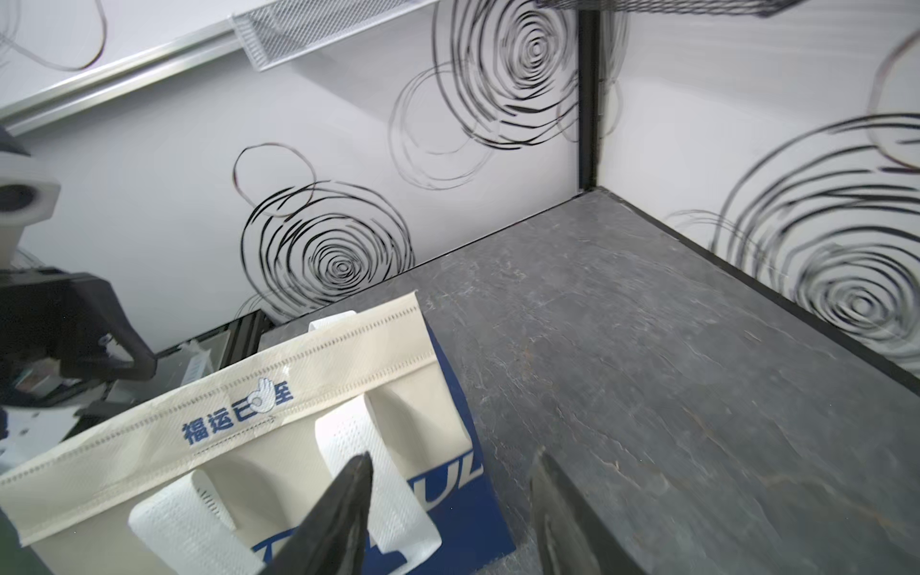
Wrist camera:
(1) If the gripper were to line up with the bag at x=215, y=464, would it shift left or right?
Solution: left
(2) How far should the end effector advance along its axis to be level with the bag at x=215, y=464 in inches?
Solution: 1.6
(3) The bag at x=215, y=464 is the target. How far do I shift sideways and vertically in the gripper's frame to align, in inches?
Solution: left by 4.6 / down by 2.2
